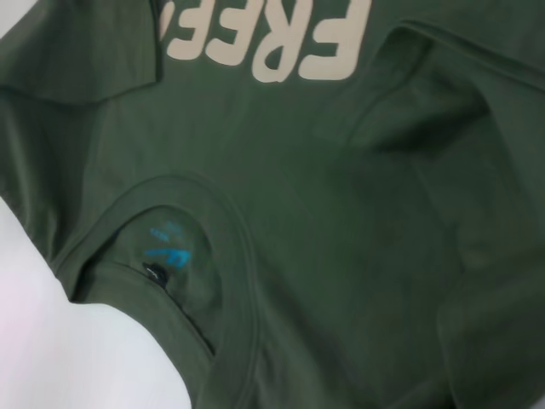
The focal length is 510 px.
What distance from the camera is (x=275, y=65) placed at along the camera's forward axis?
0.288 metres

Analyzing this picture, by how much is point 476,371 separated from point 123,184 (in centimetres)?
25.1

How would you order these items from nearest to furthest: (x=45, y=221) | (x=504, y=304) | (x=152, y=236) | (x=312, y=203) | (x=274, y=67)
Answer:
(x=504, y=304)
(x=312, y=203)
(x=274, y=67)
(x=152, y=236)
(x=45, y=221)

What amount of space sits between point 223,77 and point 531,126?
0.593 feet

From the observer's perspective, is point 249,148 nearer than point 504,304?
No

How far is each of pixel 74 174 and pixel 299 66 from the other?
0.206 m

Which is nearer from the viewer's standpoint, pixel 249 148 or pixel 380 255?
pixel 380 255

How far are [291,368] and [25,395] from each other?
0.797ft

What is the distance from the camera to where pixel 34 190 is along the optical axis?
1.279ft

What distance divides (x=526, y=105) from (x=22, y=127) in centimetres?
35.9

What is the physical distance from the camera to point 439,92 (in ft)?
0.729

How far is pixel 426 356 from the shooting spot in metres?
0.210

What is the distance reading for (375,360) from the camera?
8.75 inches

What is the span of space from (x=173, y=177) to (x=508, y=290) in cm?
20.6

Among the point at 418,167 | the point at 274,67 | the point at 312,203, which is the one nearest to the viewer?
the point at 418,167

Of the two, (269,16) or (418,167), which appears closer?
(418,167)

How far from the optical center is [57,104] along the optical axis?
16.17 inches

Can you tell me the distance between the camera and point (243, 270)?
27.5cm

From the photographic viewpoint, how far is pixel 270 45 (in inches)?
11.54

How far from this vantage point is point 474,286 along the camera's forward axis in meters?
0.202

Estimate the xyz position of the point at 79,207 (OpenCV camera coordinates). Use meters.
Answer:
(-0.145, 0.001, 0.380)

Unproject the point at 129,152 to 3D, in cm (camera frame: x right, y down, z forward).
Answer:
(-10.2, -3.7, 35.7)

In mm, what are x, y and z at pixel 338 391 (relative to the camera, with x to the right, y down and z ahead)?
(27, 82, 230)
